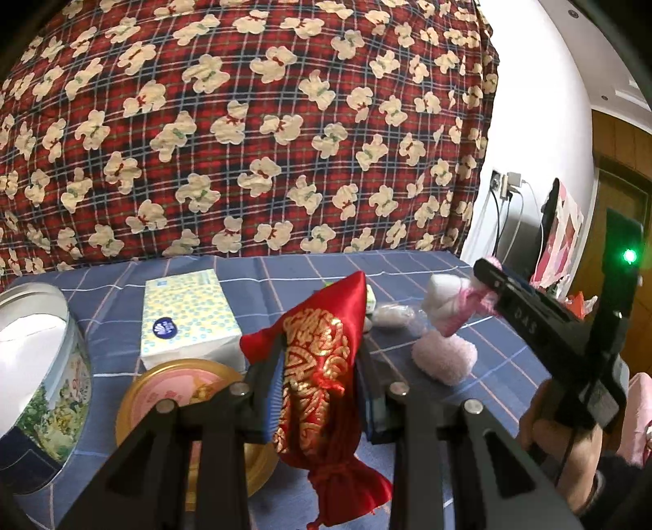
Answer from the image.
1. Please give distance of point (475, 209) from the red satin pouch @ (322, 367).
Approximately 828 mm
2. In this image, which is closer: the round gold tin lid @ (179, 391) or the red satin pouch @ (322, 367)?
The red satin pouch
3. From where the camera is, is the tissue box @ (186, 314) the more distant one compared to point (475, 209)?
No
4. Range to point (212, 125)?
Approximately 316 mm
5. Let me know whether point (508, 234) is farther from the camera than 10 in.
Yes
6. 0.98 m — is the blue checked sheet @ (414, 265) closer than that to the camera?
Yes
